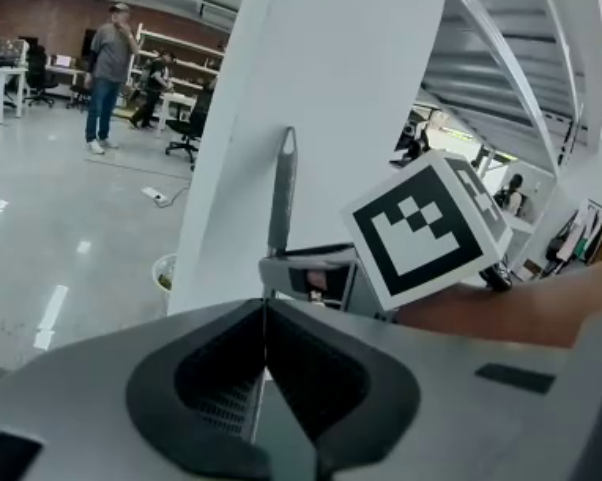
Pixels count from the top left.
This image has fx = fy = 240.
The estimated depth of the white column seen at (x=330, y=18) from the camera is 0.16 meters.
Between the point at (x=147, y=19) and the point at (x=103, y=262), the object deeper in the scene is the point at (x=147, y=19).
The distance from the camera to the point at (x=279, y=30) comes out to 0.15 meters.
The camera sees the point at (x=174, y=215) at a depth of 1.78 meters.
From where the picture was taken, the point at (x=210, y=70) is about 3.48 meters away.
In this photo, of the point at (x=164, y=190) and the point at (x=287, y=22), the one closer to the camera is the point at (x=287, y=22).
